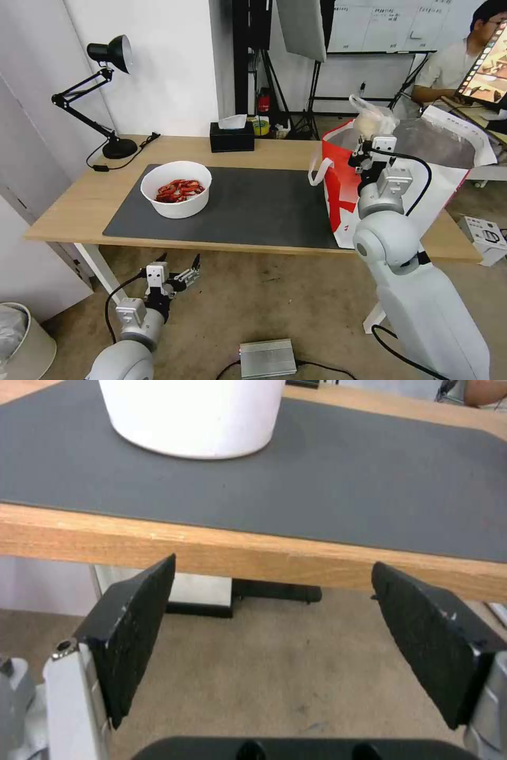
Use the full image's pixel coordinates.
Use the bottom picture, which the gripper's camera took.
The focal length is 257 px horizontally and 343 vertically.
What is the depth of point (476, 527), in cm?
23.4
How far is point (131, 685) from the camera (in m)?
0.088
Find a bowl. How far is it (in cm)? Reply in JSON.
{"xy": [192, 415], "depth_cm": 21.7}
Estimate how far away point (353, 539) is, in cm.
19.6
